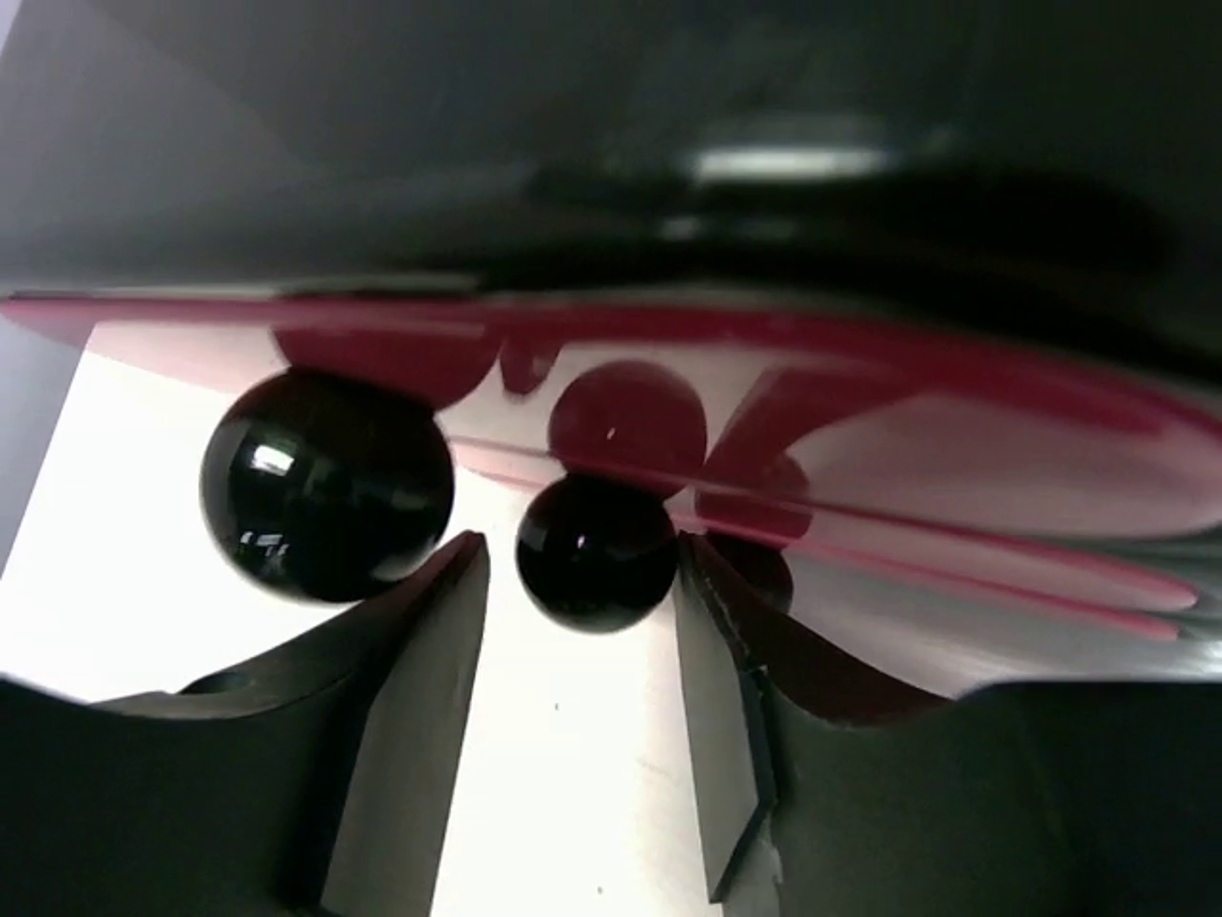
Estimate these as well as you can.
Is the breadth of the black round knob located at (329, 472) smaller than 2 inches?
yes
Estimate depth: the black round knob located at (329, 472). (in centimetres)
~8.4 centimetres
